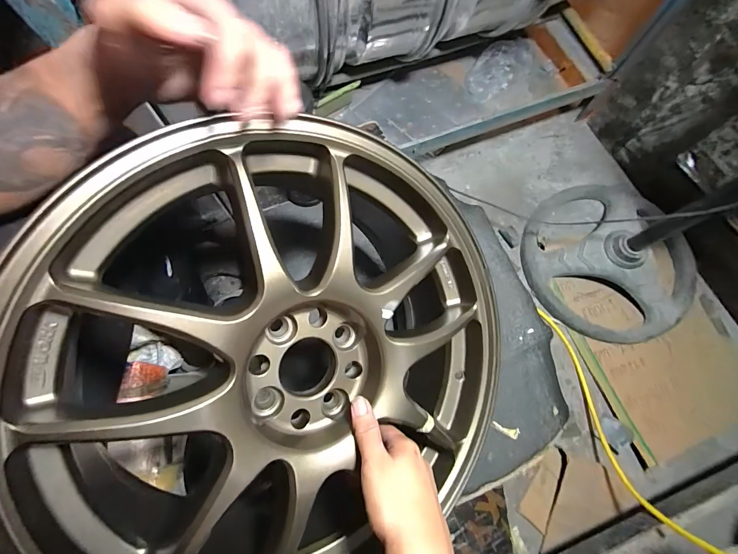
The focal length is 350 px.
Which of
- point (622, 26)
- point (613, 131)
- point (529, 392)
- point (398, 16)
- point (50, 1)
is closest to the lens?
point (50, 1)

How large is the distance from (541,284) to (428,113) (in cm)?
58.3

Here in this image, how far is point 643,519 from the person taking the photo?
1.953ft

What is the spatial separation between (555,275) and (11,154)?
0.93m

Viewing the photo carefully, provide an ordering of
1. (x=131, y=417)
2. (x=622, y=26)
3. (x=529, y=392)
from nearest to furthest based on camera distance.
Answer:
(x=131, y=417) → (x=529, y=392) → (x=622, y=26)

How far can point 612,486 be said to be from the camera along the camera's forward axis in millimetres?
711

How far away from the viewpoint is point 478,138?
975mm

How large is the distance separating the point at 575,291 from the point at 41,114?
990mm

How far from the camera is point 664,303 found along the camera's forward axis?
2.712 feet

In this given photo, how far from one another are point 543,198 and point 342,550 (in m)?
0.93

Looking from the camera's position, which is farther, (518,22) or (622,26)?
(622,26)

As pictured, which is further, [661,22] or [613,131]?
[613,131]

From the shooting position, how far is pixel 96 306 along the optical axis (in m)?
0.23

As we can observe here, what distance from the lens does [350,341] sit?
0.37 meters

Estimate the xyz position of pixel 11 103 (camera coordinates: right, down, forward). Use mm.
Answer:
(-279, -135, 270)

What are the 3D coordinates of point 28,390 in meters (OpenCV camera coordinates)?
(-0.235, 0.078, 0.239)

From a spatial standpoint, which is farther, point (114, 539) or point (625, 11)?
point (625, 11)

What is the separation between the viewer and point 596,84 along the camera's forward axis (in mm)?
891

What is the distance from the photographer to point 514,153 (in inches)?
39.17

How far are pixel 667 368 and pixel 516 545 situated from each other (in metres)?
0.54

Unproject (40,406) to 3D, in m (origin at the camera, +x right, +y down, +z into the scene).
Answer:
(-0.231, 0.091, 0.243)

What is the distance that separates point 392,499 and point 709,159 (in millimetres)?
966

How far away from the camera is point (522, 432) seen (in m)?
0.58
